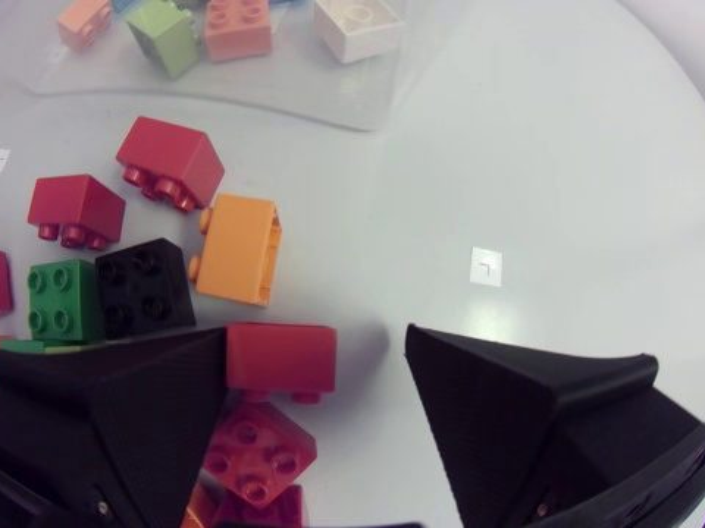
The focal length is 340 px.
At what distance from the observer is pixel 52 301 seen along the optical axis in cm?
9.0

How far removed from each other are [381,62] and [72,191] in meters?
0.153

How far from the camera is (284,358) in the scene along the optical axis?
93 mm

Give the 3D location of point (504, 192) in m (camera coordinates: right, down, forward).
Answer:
(0.073, -0.033, 0.146)

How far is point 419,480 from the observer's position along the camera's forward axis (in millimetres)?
119

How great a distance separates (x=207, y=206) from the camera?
0.123 metres

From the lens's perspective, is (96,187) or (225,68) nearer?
(96,187)

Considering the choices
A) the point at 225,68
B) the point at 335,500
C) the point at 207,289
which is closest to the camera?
the point at 207,289

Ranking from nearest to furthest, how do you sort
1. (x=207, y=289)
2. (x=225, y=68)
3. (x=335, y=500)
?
(x=207, y=289), (x=335, y=500), (x=225, y=68)

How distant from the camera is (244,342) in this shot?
0.093 m

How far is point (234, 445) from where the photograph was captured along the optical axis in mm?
94

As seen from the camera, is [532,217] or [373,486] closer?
[373,486]

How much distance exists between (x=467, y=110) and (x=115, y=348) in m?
0.175

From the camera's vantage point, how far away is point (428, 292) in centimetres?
13.2

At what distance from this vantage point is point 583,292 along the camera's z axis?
14.5 cm

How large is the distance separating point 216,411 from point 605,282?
19.6cm

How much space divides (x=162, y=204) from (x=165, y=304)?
0.049m

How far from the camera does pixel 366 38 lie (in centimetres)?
12.6

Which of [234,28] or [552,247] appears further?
[552,247]

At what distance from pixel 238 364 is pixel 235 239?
37 mm

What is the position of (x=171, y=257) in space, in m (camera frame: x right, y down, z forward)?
(-0.064, -0.002, 0.106)

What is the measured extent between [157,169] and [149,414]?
0.257 feet

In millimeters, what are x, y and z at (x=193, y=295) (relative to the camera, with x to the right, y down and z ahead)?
(-61, 13, 119)
